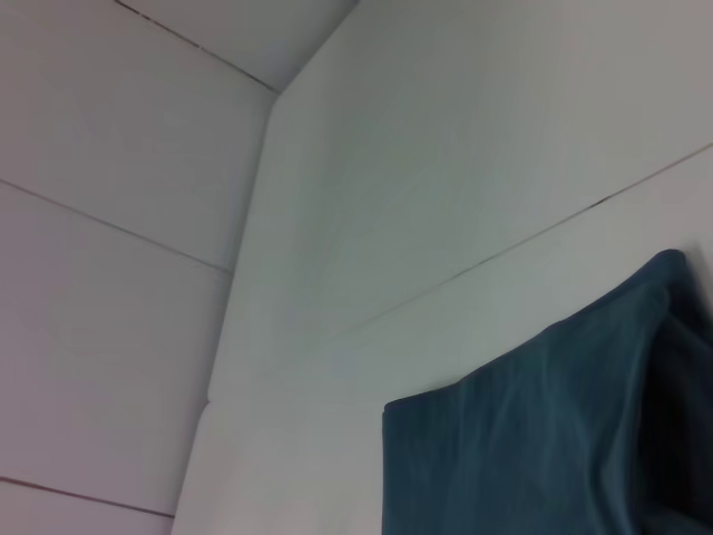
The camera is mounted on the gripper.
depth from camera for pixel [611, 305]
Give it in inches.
The camera is 15.8 inches from pixel [611, 305].
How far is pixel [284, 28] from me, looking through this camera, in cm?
I'd say 114.1 centimeters.
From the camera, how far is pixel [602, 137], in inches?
19.1 inches or so.
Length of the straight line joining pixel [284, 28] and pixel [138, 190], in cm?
Roughly 36.5 centimeters.
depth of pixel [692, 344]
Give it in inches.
Close to 13.8 inches.
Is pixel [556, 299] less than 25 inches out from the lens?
yes
